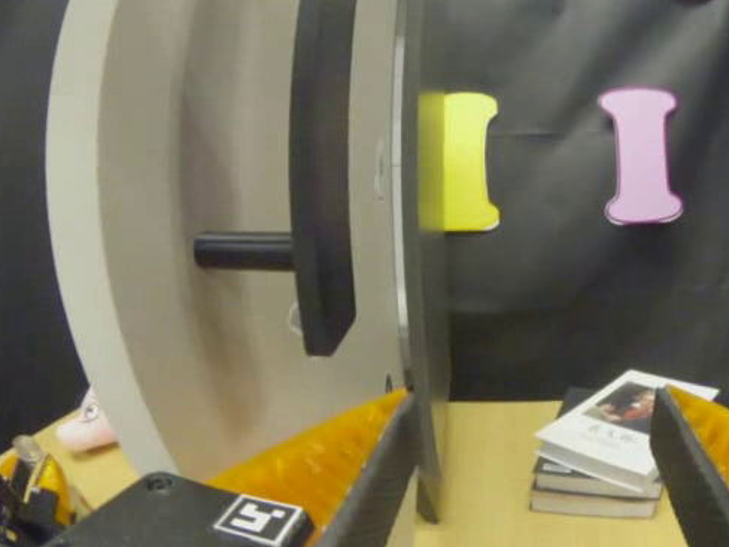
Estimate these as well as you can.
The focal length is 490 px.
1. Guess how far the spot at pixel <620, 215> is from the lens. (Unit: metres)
In this image, the depth of the spot at pixel <620, 215> is roughly 0.757 meters.
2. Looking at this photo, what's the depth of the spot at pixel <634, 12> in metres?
From the viewpoint of this photo, the spot at pixel <634, 12> is 0.658 meters away.
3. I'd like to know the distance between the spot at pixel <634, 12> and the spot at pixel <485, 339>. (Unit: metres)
The straight-line distance between the spot at pixel <634, 12> and the spot at pixel <485, 339> is 0.786 meters.
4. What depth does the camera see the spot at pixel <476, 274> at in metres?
The camera is separated from the spot at pixel <476, 274> by 0.866 meters.
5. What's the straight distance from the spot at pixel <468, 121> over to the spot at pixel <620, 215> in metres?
distance from the spot at pixel <468, 121> to the spot at pixel <620, 215> is roughly 0.343 meters
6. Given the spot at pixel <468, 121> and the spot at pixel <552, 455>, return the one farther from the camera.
Looking at the spot at pixel <468, 121> and the spot at pixel <552, 455>, the one further back is the spot at pixel <468, 121>.
